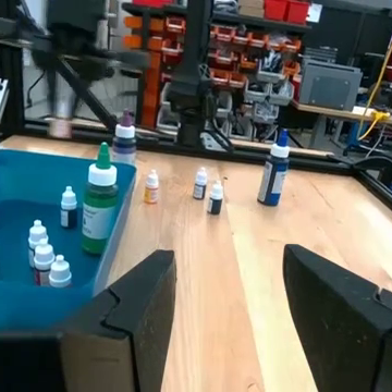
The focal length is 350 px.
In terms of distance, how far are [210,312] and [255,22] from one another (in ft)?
6.887

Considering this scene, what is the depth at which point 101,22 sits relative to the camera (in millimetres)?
392

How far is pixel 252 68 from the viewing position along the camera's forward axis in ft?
7.218

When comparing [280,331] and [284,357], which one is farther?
[280,331]

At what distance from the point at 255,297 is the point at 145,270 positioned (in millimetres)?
287

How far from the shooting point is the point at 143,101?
2.608 m

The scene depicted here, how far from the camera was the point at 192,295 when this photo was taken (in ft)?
1.113

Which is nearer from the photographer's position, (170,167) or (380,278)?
(380,278)

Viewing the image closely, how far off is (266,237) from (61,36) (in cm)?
34.2

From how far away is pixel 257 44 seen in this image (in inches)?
82.99

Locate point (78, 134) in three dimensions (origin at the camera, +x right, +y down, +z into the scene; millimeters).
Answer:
(-237, -124, 716)

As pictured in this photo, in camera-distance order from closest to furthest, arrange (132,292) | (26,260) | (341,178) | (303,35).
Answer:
(132,292)
(26,260)
(341,178)
(303,35)

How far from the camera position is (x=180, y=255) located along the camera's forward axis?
0.399 meters

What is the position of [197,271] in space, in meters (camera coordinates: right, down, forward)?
(0.002, 0.081, 0.376)

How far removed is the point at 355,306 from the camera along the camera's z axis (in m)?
0.068

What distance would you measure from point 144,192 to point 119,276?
20.9 cm

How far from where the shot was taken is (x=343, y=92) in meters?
2.161

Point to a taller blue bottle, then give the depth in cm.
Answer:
(275, 173), 53.3 cm
